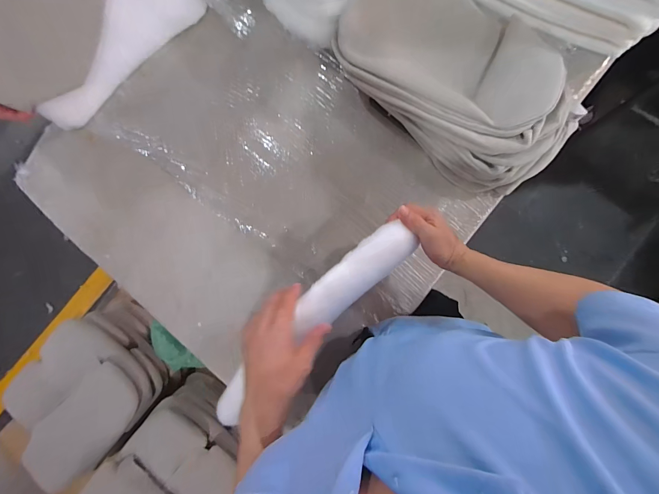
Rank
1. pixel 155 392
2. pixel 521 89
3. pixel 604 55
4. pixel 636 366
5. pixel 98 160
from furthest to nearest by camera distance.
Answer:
pixel 155 392 > pixel 98 160 > pixel 604 55 > pixel 521 89 > pixel 636 366

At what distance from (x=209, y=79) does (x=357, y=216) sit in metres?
0.514

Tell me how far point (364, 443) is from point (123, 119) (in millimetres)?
899

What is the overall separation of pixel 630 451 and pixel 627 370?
0.057m

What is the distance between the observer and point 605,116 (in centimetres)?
133.6

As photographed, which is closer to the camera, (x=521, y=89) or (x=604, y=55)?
(x=521, y=89)

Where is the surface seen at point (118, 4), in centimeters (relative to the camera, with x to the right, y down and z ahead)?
(-44.8, -51.6, 67.3)

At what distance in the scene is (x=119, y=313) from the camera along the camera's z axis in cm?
125.0

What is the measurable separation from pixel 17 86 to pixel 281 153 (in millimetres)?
538

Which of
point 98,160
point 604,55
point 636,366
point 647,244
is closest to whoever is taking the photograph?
point 636,366

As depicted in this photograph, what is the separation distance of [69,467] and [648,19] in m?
1.871

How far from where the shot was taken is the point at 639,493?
155mm

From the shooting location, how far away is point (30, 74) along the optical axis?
642 millimetres

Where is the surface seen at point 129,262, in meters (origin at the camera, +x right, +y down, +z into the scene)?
(-0.471, 0.037, 0.748)

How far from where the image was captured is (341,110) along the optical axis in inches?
29.49

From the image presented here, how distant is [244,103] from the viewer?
0.765 meters

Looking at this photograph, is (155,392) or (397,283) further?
(155,392)

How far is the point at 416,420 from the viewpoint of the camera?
24.8 centimetres

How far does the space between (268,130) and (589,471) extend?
29.78 inches

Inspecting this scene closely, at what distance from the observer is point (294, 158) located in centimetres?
74.3

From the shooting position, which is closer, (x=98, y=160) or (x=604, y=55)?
(x=604, y=55)

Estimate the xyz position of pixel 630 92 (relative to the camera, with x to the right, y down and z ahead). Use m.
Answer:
(1.209, -0.619, 1.273)

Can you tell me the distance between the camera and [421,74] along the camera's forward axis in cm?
63.7
